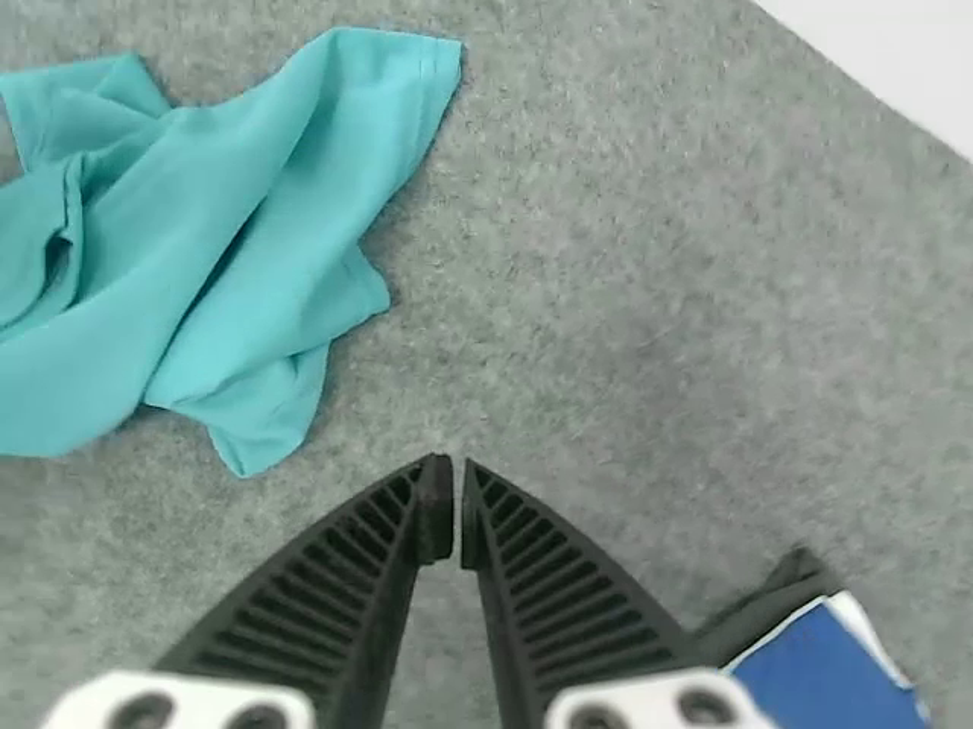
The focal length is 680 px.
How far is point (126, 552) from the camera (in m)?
0.277
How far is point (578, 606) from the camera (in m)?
0.092
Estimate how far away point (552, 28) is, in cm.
34.7
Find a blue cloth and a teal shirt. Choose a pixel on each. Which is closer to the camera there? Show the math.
Blue cloth: at (827, 669), depth ≈ 32.0 cm
Teal shirt: at (198, 272), depth ≈ 26.9 cm
Depths: 26.9 < 32.0
Answer: teal shirt
